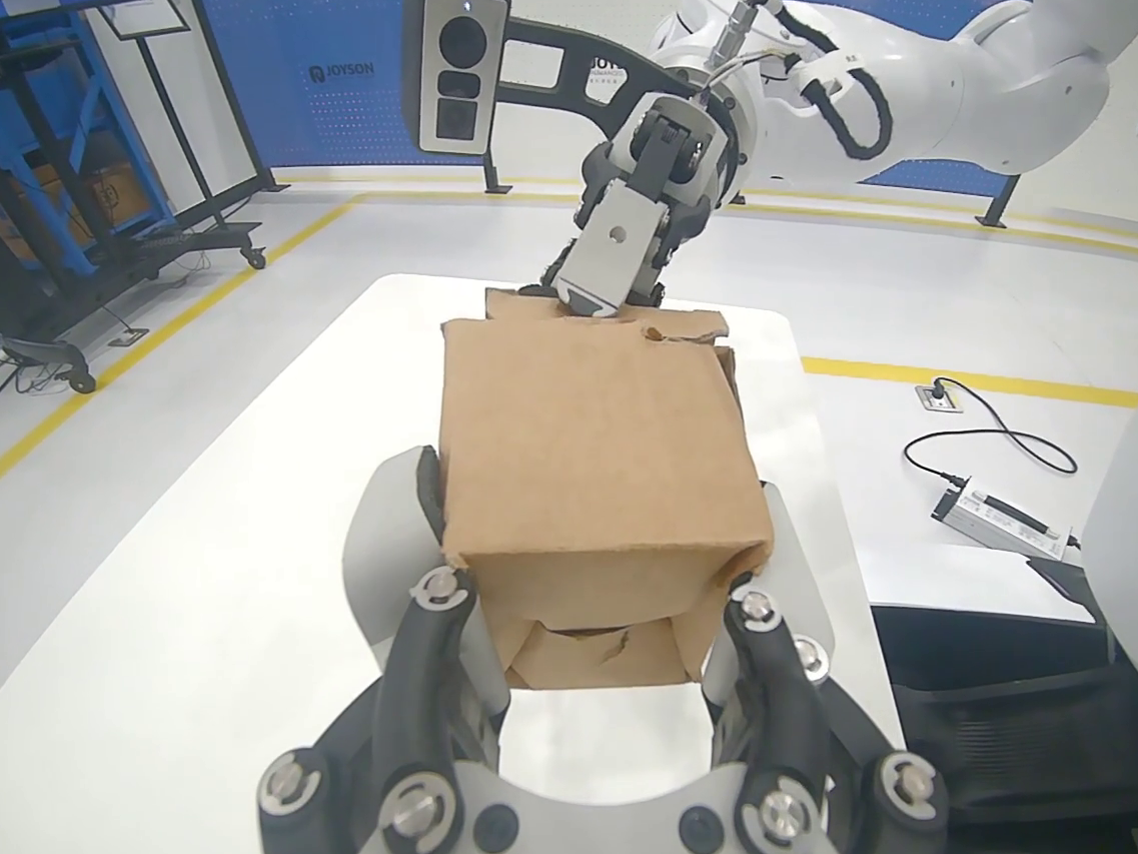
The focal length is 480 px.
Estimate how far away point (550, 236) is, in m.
2.38
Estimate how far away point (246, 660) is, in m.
0.31
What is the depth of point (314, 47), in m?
2.40
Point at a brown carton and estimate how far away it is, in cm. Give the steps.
Position in the image: (608, 507)
Edge pixels: (445, 492), (759, 482)
Apparent size = √((759 - 445)² + (492 - 482)²) = 314 px
True size ≈ 7.3 cm
Distance from the camera = focal length × true size / apparent size = 480 × 7.3 / 314 = 11.2 cm
